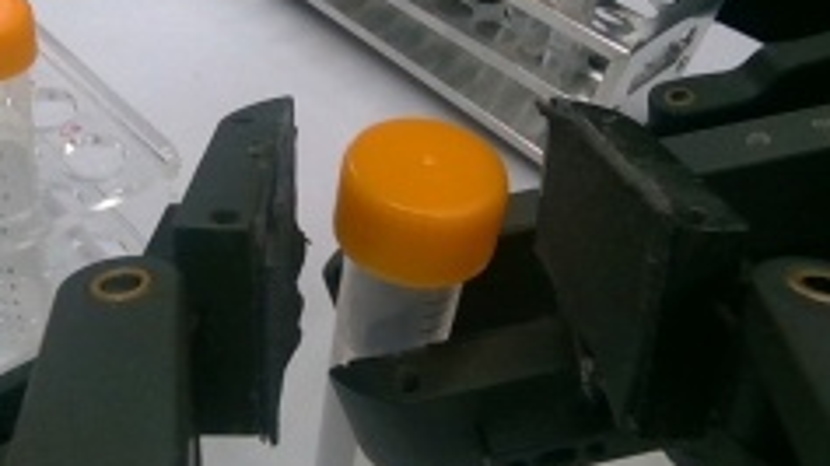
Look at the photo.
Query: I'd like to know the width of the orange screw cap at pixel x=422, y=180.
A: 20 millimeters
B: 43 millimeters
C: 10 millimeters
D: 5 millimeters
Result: A: 20 millimeters
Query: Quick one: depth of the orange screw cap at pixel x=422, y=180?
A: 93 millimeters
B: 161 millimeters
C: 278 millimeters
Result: A: 93 millimeters
